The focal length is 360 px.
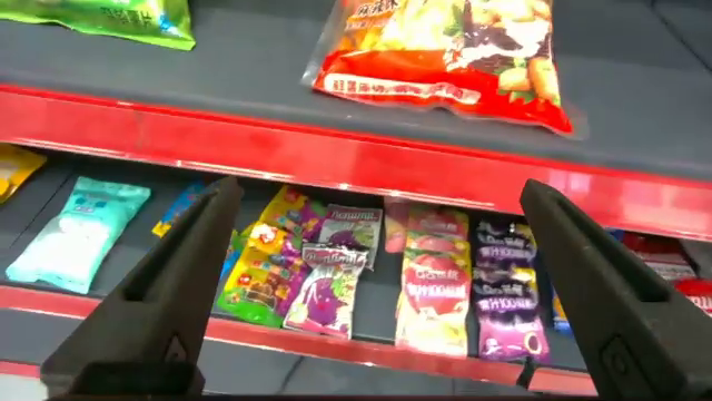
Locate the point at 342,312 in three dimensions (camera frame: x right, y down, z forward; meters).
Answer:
(-0.021, 0.154, 0.561)

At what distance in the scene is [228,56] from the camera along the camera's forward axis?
279 millimetres

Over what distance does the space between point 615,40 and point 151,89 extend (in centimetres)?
40.8

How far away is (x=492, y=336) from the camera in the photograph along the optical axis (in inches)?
22.32

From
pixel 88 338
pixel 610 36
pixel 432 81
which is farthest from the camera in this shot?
pixel 610 36

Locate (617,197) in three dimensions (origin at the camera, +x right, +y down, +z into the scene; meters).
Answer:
(0.170, -0.009, 0.238)

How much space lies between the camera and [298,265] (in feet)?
1.969

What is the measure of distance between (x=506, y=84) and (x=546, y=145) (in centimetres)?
4.7

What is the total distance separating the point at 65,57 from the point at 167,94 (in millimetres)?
90

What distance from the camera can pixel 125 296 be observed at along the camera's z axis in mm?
81

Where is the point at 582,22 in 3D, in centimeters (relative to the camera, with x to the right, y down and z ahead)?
(22.8, -19.0, 36.9)

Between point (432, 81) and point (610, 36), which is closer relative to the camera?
point (432, 81)

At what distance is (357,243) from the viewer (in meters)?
0.641

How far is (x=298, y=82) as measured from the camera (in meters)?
0.262

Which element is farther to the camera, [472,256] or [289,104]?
[472,256]

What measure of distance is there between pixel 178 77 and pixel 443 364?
1.706ft

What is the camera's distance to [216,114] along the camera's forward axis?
9.60 inches

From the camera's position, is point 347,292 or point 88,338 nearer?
point 88,338

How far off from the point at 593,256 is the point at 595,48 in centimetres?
33.5

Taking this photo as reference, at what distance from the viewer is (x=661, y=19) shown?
0.390 m

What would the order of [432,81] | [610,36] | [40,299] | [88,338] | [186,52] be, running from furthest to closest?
[40,299] → [610,36] → [186,52] → [432,81] → [88,338]

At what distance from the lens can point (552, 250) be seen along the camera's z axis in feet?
0.357

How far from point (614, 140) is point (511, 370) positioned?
43.2 centimetres
